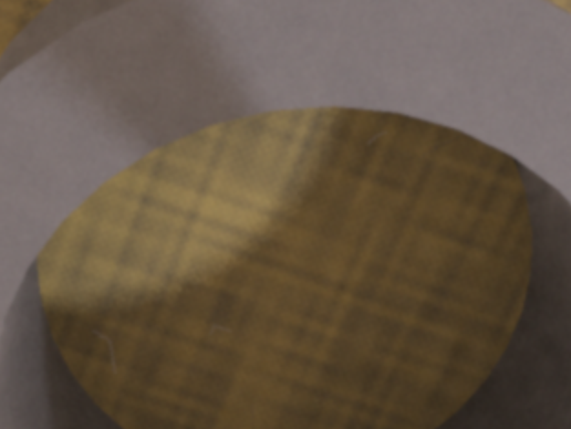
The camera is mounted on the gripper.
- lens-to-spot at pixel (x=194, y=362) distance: 18.9 centimeters
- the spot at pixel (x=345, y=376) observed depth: 19.2 centimeters
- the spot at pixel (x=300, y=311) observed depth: 18.7 centimeters
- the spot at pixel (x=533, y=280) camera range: 18.6 centimeters
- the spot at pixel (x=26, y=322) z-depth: 16.7 centimeters
